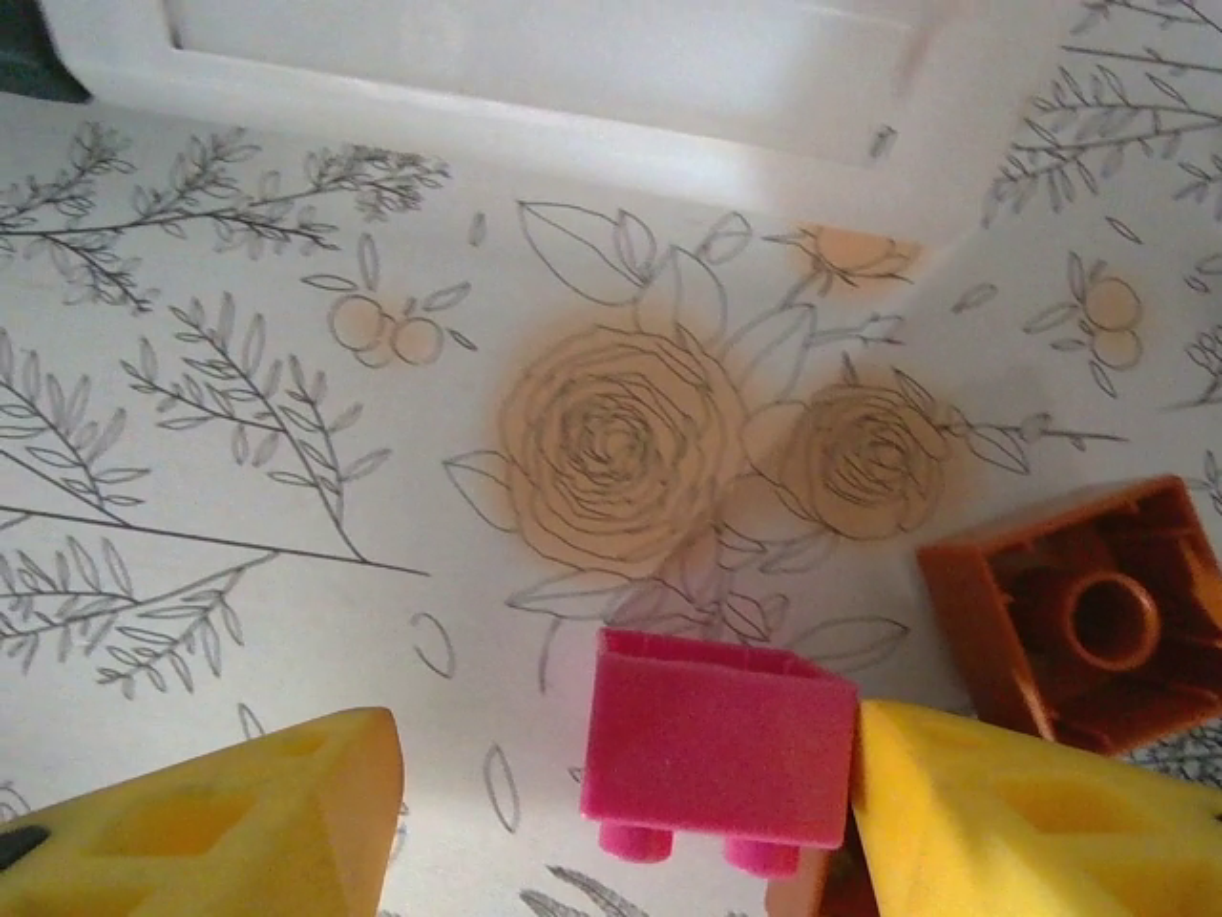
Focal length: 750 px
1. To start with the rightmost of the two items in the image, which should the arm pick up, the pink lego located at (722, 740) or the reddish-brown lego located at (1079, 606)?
the reddish-brown lego
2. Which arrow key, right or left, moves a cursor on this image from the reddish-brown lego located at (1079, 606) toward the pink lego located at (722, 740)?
left
